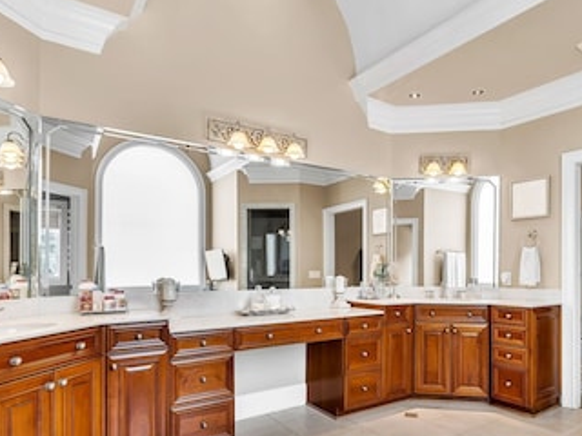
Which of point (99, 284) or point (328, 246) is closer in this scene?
point (99, 284)

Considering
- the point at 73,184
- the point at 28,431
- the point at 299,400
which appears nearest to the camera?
the point at 28,431

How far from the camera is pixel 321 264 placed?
371 cm

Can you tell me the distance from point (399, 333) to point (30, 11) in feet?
10.8

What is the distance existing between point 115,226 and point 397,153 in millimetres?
2649

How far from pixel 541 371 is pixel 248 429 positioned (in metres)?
2.40

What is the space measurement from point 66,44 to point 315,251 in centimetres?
218

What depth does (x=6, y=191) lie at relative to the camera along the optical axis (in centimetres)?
263

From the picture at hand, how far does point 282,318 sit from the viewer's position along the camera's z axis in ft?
9.79

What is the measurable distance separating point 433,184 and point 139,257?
2.73 m

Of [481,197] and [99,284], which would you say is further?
[481,197]

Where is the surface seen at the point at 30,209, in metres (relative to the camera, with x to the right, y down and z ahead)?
(-1.48, -0.01, 2.74)

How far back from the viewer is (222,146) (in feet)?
11.2

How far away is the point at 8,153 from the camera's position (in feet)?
8.72

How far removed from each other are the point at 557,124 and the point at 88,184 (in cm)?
371

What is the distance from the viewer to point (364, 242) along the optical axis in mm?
3985

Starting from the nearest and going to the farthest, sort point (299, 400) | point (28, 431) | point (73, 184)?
point (28, 431), point (73, 184), point (299, 400)

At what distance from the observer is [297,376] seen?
354cm

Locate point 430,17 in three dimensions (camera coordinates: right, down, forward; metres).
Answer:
(1.08, -1.48, 3.25)

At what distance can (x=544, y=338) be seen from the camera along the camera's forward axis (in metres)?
3.14

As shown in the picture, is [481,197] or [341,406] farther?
[481,197]

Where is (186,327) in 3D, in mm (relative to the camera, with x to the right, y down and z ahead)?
(-616, 700, 2654)

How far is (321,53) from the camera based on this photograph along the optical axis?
388cm
